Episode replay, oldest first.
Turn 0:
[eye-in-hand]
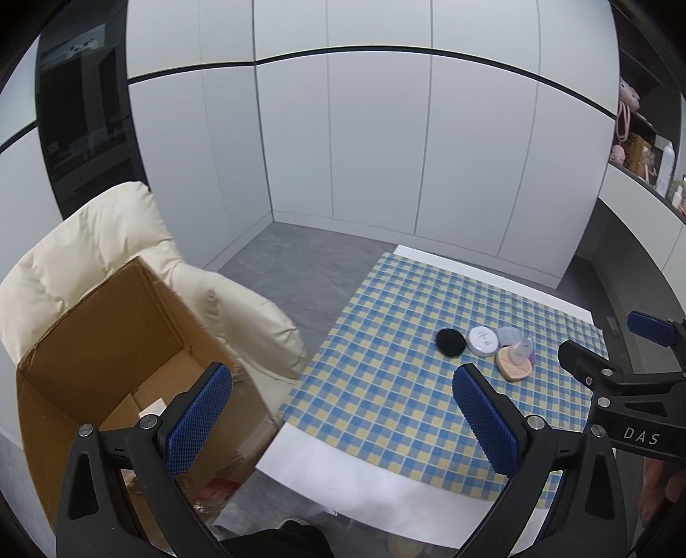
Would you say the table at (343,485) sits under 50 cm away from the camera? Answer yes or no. Yes.
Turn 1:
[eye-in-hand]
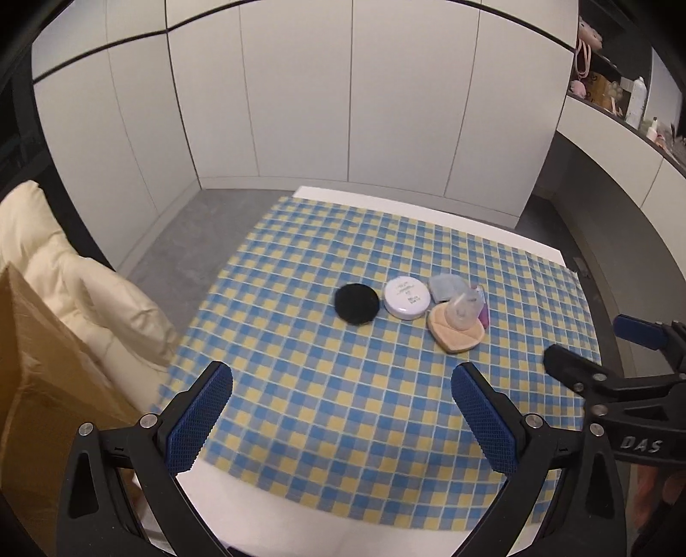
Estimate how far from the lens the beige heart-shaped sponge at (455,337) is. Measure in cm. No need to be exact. 27
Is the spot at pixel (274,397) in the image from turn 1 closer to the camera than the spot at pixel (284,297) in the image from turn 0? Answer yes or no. Yes.
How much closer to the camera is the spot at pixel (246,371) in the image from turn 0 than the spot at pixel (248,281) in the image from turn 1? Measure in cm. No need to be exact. 13
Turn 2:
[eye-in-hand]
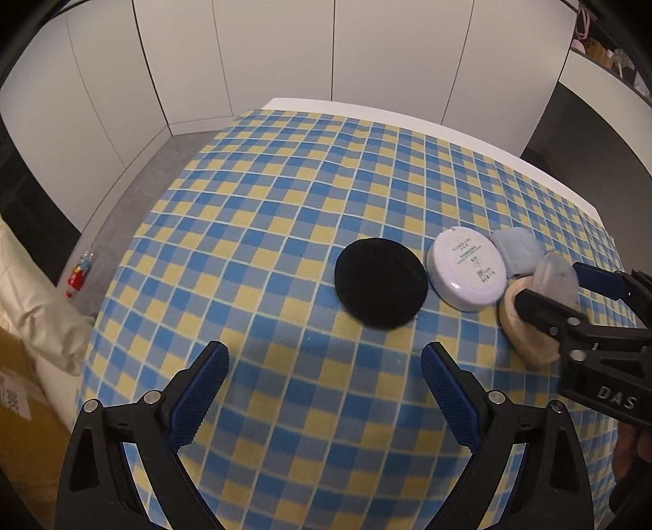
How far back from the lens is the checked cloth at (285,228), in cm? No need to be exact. 16
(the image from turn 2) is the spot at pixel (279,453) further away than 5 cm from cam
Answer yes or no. Yes.
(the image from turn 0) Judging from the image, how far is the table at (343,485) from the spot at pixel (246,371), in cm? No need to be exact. 19
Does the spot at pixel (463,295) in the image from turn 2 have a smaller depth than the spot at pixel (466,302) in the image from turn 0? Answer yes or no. Yes.
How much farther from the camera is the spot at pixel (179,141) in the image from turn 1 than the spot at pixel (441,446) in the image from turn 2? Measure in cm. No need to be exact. 94
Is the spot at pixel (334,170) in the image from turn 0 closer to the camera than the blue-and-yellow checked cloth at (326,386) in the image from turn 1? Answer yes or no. No.
